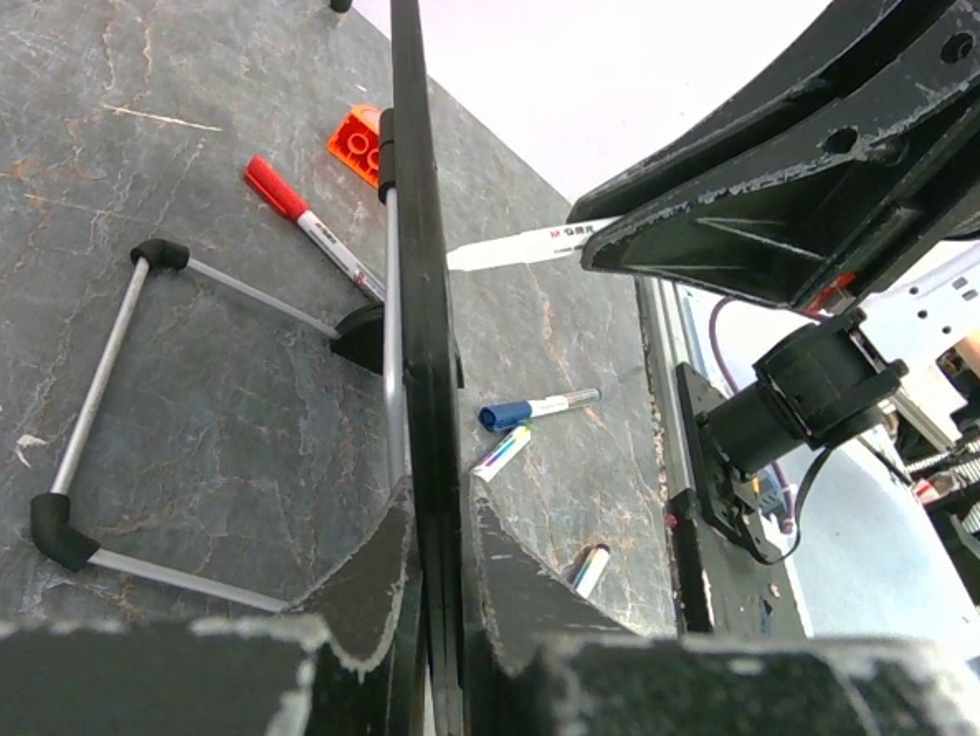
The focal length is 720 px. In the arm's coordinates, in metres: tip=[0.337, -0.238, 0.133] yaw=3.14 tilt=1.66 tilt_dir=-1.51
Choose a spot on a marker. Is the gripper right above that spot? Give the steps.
Marker: pixel (499, 417)
Where the gripper would land: (207, 700)
Gap right in the picture ≈ 0.125 m
Gap up in the picture ≈ 0.190 m
Picture right, in the arm's axes = (cos(yaw), sin(yaw)) = (cos(3.14), sin(3.14)) = (-1.000, 0.002)
Picture up, in the arm's axes = (-sin(yaw), cos(yaw)) = (-0.002, -1.000)
Move = gap right · picture right + gap up · picture up = 0.125 · (-1.000, 0.002) + 0.190 · (-0.002, -1.000) = (-0.125, -0.190) m
Target = tip + move = (0.337, -0.238) + (-0.125, -0.190) = (0.212, -0.428) m
Distance to move = √((-0.125)² + (-0.190)²) = 0.227 m
Lined up (within 0.02 m)? 0.227 ≥ 0.02, so no
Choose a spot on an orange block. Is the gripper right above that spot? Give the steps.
Orange block: pixel (354, 144)
Where the gripper would land: (207, 700)
Gap right in the picture ≈ 0.003 m
Gap up in the picture ≈ 0.366 m
Picture right, in the arm's axes = (cos(yaw), sin(yaw)) = (cos(3.14), sin(3.14)) = (-1.000, 0.002)
Picture up, in the arm's axes = (-sin(yaw), cos(yaw)) = (-0.002, -1.000)
Move = gap right · picture right + gap up · picture up = 0.003 · (-1.000, 0.002) + 0.366 · (-0.002, -1.000) = (-0.004, -0.366) m
Target = tip + move = (0.337, -0.238) + (-0.004, -0.366) = (0.333, -0.604) m
Distance to move = √((-0.004)² + (-0.366)²) = 0.366 m
Lined up (within 0.02 m)? 0.366 ≥ 0.02, so no
